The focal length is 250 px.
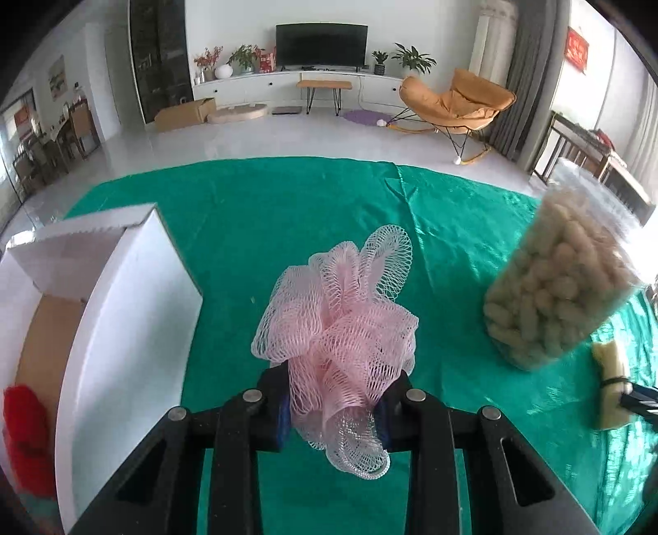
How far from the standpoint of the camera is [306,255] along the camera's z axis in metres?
0.225

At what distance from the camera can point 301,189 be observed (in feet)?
0.936

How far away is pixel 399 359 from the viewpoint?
95 mm

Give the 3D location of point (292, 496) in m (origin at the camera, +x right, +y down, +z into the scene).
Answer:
(-0.025, 0.133, 0.114)

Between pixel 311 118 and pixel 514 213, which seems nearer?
pixel 514 213

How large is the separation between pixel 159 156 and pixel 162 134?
2.148 ft

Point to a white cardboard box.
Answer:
(123, 312)

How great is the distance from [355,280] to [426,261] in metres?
0.146

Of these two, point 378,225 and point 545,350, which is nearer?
point 545,350

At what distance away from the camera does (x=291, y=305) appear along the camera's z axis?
103mm

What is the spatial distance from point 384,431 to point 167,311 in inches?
5.81

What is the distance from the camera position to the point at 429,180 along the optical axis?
31.9cm

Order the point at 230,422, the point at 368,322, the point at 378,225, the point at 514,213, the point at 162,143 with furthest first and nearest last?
the point at 162,143 > the point at 514,213 > the point at 378,225 > the point at 368,322 > the point at 230,422

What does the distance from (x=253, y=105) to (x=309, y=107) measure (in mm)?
569

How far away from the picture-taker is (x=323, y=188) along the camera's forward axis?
28.8 centimetres

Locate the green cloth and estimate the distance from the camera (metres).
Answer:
[255, 214], 0.258 metres

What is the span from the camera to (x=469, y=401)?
15.2 centimetres

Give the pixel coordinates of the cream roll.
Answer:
(612, 382)

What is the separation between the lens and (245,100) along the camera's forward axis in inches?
76.16

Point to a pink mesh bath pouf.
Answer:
[341, 312]

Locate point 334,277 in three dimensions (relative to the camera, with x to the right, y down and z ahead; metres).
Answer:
(0.001, -0.002, 0.107)
